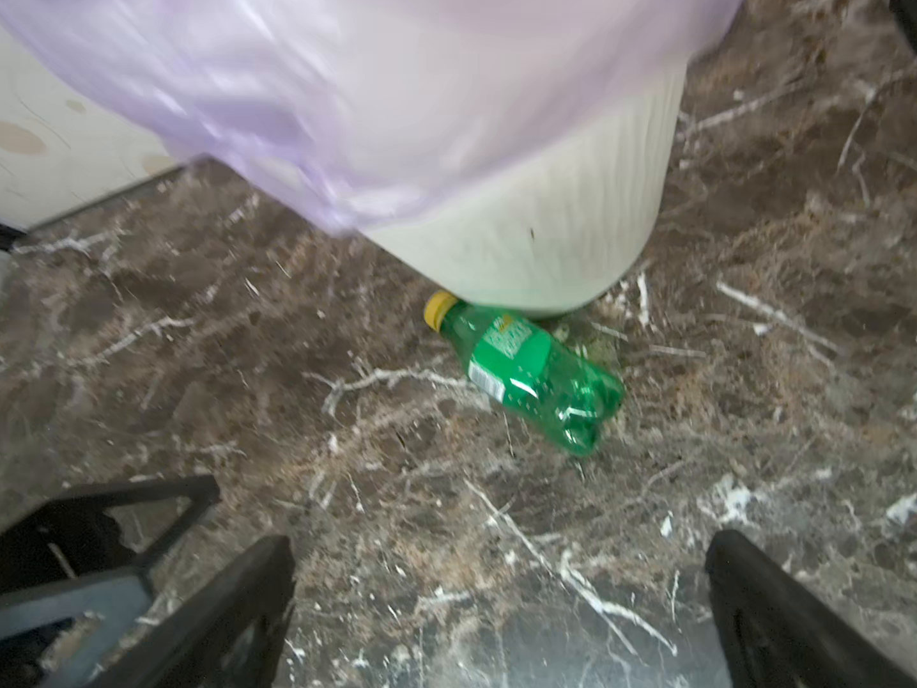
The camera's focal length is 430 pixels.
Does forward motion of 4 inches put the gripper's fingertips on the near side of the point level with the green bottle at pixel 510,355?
Yes
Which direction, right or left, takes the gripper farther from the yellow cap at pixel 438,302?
right
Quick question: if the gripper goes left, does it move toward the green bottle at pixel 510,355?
No
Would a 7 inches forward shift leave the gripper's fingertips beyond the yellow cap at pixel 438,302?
No
